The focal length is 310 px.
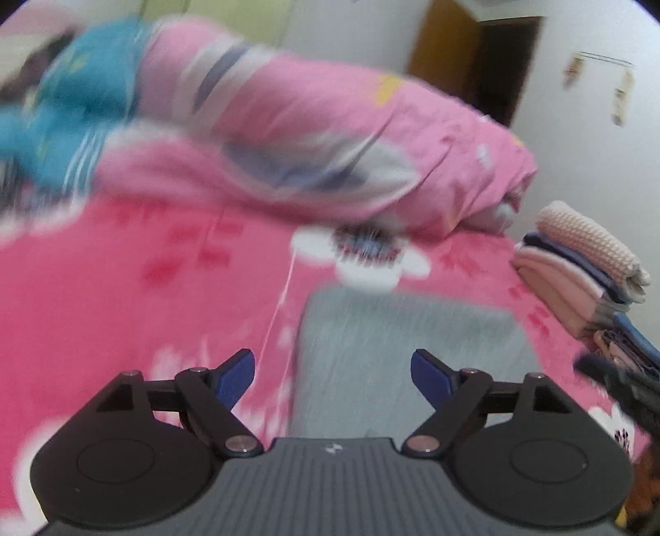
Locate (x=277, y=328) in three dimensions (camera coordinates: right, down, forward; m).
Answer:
(-0.055, 0.046, 0.302)

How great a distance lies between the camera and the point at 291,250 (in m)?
0.448

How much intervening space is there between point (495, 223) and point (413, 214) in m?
0.428

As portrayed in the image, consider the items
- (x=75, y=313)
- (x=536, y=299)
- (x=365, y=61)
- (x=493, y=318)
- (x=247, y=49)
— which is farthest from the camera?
(x=365, y=61)

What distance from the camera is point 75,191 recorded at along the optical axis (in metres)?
0.389

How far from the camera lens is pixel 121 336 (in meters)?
0.227

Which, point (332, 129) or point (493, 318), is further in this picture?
point (332, 129)

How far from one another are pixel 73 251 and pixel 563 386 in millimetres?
692

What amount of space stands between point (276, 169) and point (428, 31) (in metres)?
2.214

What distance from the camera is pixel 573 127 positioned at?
117.5 cm

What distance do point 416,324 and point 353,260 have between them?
213 millimetres

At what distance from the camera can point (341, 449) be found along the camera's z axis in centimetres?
6.1

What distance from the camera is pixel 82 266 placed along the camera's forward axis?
0.909 ft

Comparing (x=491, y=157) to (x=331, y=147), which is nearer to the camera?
(x=331, y=147)

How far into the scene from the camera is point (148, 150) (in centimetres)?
42.6

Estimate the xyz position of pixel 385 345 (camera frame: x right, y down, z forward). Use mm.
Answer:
(46, 54, 263)

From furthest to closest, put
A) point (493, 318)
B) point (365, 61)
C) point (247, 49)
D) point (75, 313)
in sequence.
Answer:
point (365, 61) > point (247, 49) > point (493, 318) > point (75, 313)

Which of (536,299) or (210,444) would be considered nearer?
(210,444)

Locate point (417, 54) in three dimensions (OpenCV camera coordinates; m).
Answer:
(0.631, -1.707, 1.765)

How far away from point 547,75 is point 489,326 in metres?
2.109

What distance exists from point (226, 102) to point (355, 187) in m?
0.258

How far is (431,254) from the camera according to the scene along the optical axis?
572mm

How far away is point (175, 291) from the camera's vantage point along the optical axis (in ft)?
0.982
